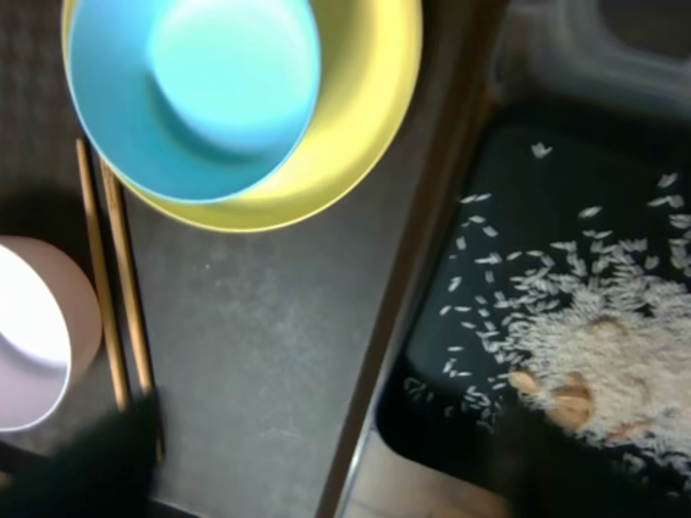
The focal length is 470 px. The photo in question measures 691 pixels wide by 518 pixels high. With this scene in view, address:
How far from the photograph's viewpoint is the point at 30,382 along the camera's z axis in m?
0.299

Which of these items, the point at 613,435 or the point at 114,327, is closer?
the point at 613,435

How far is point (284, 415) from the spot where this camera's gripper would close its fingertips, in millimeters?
209

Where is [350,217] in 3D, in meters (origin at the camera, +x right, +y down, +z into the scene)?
(0.002, -0.023, 0.258)

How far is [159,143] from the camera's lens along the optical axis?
0.243 meters

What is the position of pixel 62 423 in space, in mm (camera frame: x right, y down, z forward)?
(-198, 116, 317)

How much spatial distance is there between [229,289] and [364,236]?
0.088 metres

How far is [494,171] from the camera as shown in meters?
0.244

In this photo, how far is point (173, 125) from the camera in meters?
0.253

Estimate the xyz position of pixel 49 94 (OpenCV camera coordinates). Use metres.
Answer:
(-0.174, -0.097, 0.264)

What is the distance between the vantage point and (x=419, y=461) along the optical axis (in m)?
0.245

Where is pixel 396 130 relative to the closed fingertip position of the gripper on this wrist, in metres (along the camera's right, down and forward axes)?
(0.029, -0.097, 0.132)

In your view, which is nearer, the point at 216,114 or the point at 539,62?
the point at 539,62

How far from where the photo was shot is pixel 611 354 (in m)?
0.252

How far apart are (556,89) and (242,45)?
0.523 ft

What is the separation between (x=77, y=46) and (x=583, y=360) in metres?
0.298

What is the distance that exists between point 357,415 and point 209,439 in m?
0.102

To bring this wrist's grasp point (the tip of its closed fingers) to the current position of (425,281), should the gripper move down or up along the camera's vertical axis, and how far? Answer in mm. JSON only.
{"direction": "up", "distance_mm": 22}

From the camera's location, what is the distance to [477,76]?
0.234 metres

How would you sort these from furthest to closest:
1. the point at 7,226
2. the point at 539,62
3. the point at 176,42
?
the point at 7,226 > the point at 176,42 > the point at 539,62

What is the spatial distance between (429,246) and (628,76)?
121mm

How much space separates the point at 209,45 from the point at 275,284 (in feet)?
0.445

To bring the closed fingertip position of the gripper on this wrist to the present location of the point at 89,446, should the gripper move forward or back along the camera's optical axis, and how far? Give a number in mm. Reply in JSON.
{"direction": "back", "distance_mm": 25}

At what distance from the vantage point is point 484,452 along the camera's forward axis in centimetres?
26.9

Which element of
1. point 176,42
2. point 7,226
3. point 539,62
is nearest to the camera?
point 539,62

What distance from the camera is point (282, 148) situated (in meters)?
0.231
